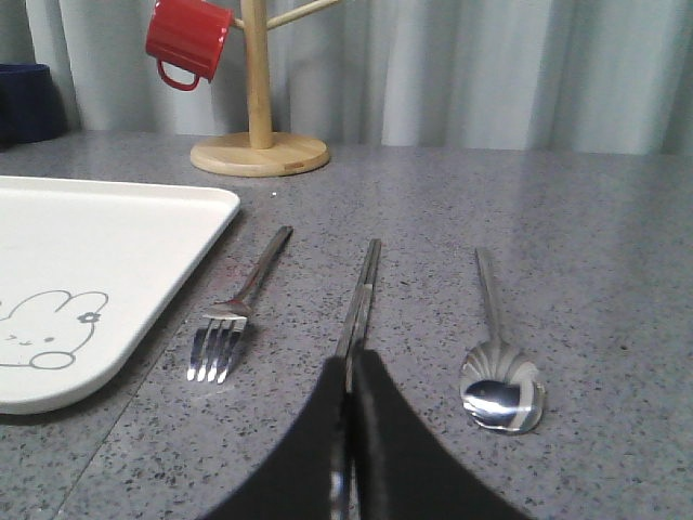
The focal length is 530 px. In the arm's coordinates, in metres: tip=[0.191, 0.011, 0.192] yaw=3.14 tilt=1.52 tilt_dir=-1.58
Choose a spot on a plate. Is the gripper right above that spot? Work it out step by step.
Plate: at (97, 255)
Where the gripper would land: below the image
Offset right in the image ≈ -0.170 m
Offset up in the image ≈ 0.236 m
Image right, in the arm's axes = (cos(yaw), sin(yaw)) = (cos(3.14), sin(3.14)) = (-1.000, 0.002)
Image up, in the arm's axes = (-sin(yaw), cos(yaw)) = (-0.002, -1.000)
Move = offset right × image right + offset up × image up = -0.170 × (-1.000, 0.002) + 0.236 × (-0.002, -1.000) = (0.170, -0.236) m
Target = tip + move = (0.191, 0.011) + (0.170, -0.236) = (0.361, -0.225) m
Length of the move = √(0.170² + (-0.236)²) = 0.291 m
Lined up (within 0.02 m)? 0.291 ≥ 0.02, so no
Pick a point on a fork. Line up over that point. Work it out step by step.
Fork: at (214, 341)
Where the gripper would land: below the image
Offset right in the image ≈ -0.070 m
Offset up in the image ≈ 0.136 m
Image right, in the arm's axes = (cos(yaw), sin(yaw)) = (cos(3.14), sin(3.14)) = (-1.000, 0.002)
Image up, in the arm's axes = (-sin(yaw), cos(yaw)) = (-0.002, -1.000)
Move = offset right × image right + offset up × image up = -0.070 × (-1.000, 0.002) + 0.136 × (-0.002, -1.000) = (0.070, -0.136) m
Target = tip + move = (0.191, 0.011) + (0.070, -0.136) = (0.261, -0.125) m
Length of the move = √(0.070² + (-0.136)²) = 0.153 m
Lined up to begin with (within 0.02 m)? 0.153 ≥ 0.02, so no
